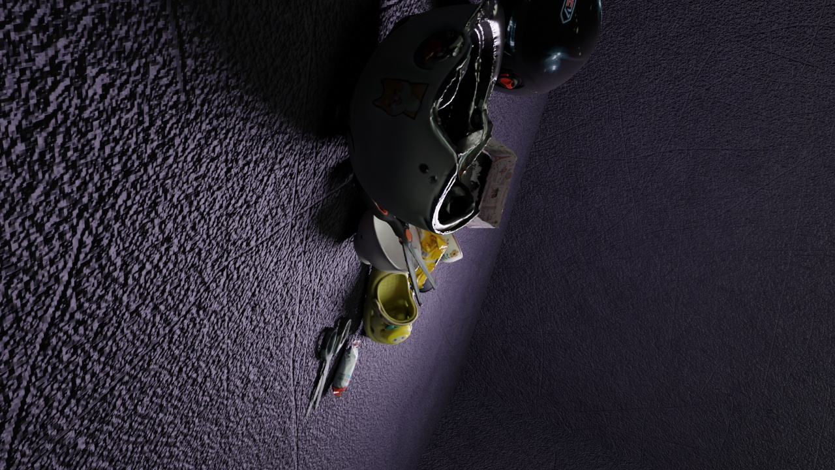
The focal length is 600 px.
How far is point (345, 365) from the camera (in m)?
1.02
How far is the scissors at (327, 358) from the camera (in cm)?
94.9
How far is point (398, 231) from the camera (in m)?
0.82
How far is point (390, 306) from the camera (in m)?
1.01
